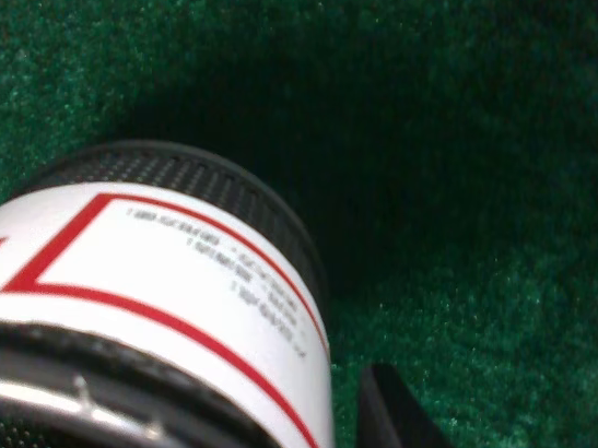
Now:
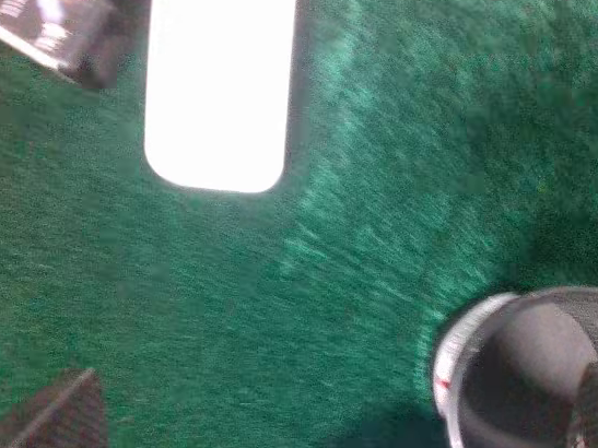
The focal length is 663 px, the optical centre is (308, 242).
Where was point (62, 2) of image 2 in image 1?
out of view
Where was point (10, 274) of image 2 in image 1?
out of view
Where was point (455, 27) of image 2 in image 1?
out of view
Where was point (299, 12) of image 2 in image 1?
out of view
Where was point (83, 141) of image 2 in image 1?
out of view
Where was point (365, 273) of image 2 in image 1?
out of view
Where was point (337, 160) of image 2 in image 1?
out of view
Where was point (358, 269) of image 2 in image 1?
out of view
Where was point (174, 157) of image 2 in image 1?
out of view
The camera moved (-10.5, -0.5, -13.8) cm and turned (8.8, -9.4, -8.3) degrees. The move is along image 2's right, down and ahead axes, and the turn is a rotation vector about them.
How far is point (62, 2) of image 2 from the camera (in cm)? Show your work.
Same point in image 1: out of view, so can't triangulate
Depth by eye ≈ 31.9 cm
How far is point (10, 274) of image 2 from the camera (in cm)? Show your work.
Same point in image 1: out of view, so can't triangulate
Depth by eye ≈ 34.3 cm
